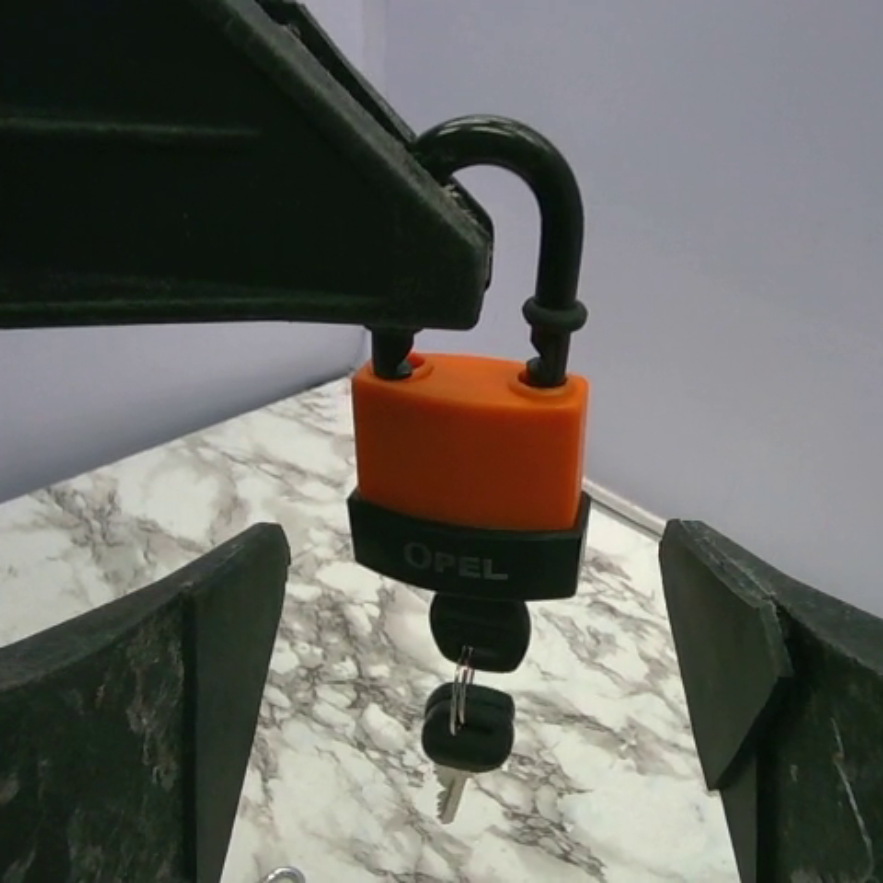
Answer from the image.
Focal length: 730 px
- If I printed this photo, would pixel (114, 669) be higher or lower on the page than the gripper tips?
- lower
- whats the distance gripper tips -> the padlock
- 24 mm
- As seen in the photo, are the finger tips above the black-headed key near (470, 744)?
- yes
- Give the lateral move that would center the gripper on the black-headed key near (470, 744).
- 2 mm to the left
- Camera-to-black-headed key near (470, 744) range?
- 163 mm
